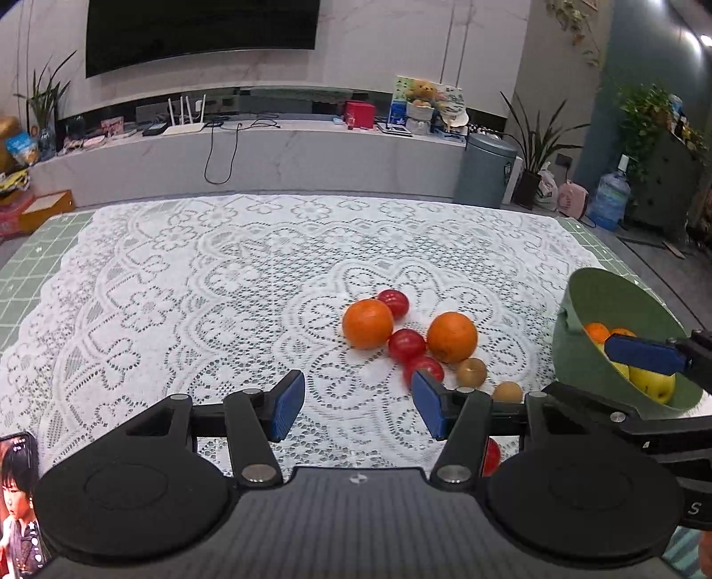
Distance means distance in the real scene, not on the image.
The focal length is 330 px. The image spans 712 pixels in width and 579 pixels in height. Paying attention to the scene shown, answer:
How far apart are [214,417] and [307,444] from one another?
0.141 m

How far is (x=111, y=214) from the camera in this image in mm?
436

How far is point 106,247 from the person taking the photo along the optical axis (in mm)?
360

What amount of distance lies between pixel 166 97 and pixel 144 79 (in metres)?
0.180

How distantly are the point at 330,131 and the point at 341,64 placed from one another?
0.418 meters

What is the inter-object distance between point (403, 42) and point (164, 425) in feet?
6.135

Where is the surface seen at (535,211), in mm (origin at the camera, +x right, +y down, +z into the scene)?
(1119, -542, 1825)

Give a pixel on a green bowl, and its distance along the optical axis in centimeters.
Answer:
[579, 356], 22.5 centimeters

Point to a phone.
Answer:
(18, 503)

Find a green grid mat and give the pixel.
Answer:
[31,267]

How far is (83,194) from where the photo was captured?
4.078 feet

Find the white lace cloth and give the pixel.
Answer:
(200,290)

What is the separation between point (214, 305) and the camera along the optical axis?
30.9cm

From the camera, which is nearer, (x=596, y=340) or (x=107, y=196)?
(x=596, y=340)

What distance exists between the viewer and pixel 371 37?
4.247 feet

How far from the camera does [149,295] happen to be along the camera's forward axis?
306 mm

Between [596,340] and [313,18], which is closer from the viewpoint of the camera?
[596,340]

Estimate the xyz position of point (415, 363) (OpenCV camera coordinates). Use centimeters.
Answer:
(4.6, 5.2, 25.8)

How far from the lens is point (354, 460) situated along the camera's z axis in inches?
8.30

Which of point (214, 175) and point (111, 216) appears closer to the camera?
point (111, 216)

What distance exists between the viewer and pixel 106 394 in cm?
20.9
